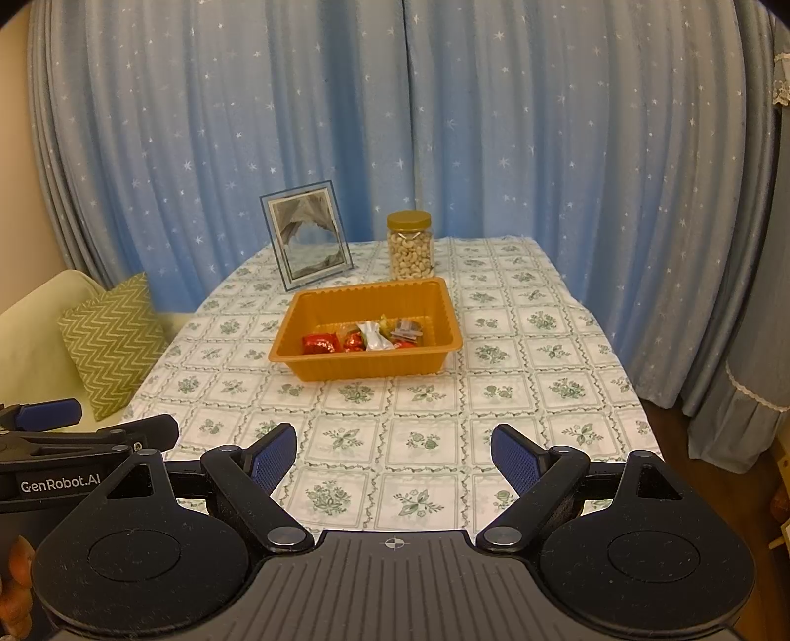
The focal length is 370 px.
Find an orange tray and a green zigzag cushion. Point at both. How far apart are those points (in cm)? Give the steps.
Orange tray: pixel (423, 301), depth ~ 65.3 cm
Green zigzag cushion: pixel (113, 337), depth ~ 93.7 cm
Offset in the image plane ~ 95.1 cm
Depth offset = 93.7 - 65.3 = 28.4 cm
Straight-line distance = sqrt(offset in the image plane**2 + depth offset**2) = sqrt(95.1**2 + 28.4**2) = 99.3 cm
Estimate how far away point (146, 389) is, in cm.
55.1
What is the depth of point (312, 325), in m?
0.660
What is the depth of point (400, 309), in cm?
66.0
